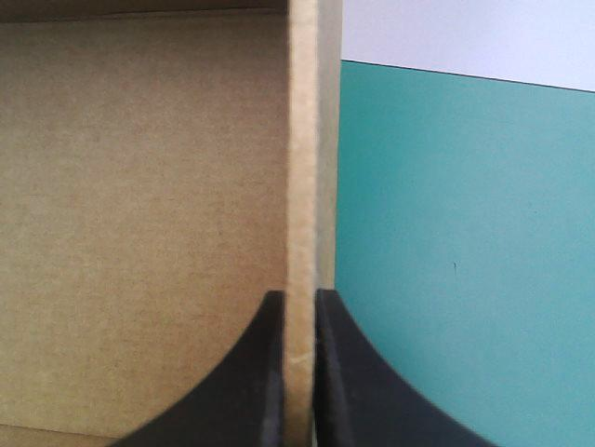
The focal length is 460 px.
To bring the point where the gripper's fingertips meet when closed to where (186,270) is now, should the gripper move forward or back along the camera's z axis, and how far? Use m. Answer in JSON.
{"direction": "forward", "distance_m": 0.068}

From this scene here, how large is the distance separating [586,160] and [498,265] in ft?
0.43

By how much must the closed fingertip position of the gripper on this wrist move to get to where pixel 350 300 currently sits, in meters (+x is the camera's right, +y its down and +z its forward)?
(0.048, 0.057, 0.295)

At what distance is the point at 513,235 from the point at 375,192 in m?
0.13

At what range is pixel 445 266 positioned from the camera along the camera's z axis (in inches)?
16.13

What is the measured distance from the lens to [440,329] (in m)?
0.39

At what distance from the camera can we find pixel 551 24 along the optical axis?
1.640 feet

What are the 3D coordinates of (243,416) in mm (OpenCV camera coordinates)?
(-8, 31, 66)

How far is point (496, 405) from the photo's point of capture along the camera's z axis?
349 millimetres

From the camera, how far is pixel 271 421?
6.6cm

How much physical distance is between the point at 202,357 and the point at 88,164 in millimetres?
94

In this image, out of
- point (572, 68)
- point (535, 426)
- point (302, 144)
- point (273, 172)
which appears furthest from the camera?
point (572, 68)

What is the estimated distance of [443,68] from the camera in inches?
20.22

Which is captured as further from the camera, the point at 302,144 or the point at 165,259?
the point at 165,259

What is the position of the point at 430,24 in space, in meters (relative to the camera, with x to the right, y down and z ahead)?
(0.157, -0.207, 0.541)

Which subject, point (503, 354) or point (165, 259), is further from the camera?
point (503, 354)

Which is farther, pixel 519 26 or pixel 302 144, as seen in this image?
pixel 519 26

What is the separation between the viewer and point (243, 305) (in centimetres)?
18.8

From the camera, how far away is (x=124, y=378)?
19.0 cm

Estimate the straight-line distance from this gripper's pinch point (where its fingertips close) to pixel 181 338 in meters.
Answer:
0.09

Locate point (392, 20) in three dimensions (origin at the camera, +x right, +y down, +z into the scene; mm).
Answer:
(116, -220, 560)

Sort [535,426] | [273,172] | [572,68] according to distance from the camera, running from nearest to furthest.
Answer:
[273,172] < [535,426] < [572,68]

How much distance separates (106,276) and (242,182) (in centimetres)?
7.0

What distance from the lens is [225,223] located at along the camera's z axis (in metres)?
0.19

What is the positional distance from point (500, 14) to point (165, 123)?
18.53 inches

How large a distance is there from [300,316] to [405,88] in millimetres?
469

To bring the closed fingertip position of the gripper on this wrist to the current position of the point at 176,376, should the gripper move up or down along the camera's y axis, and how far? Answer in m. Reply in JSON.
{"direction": "down", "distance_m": 0.040}
